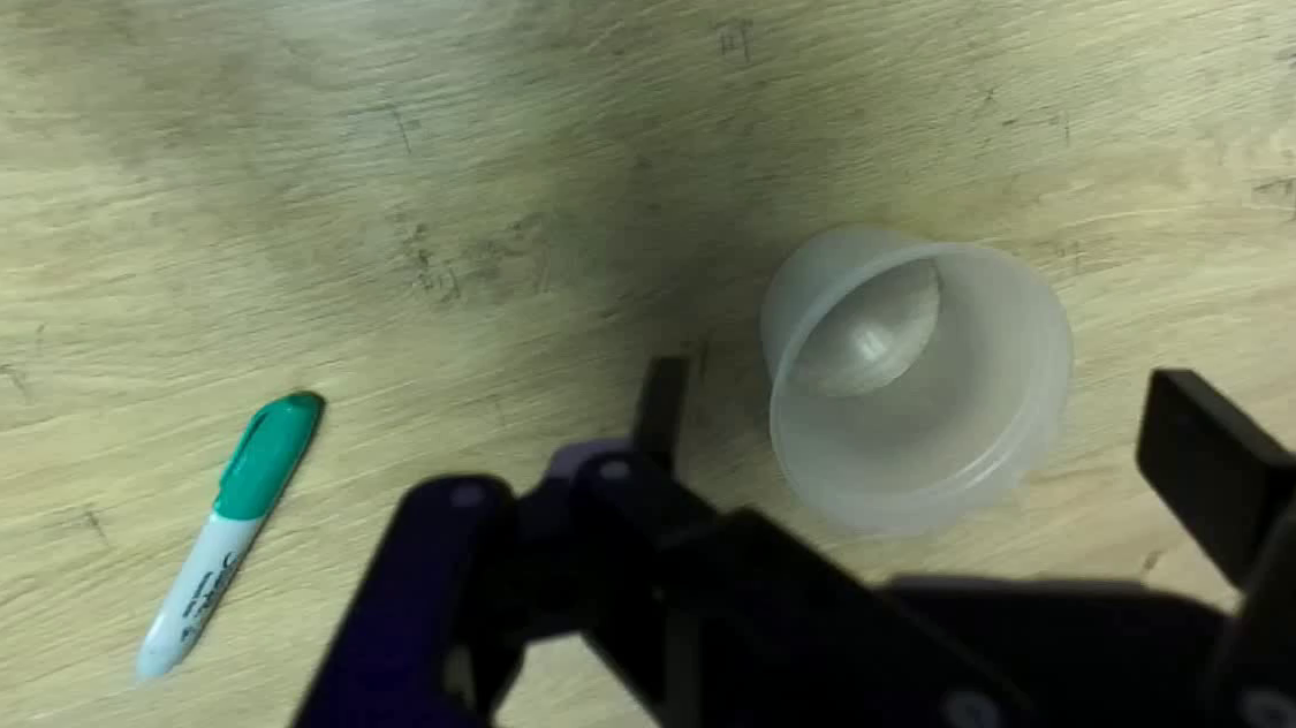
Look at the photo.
[request] Measure the green cap for me, longest side. No need to be exact.
[reply] The longest visible dimension of the green cap is 5 cm.
[request] What's the distance from my viewpoint to the green cap? No need to be exact.
[reply] The green cap is at a depth of 32 cm.
[request] Please work out how wide the green cap is. No need to be exact.
[reply] The real-world width of the green cap is close to 2 cm.
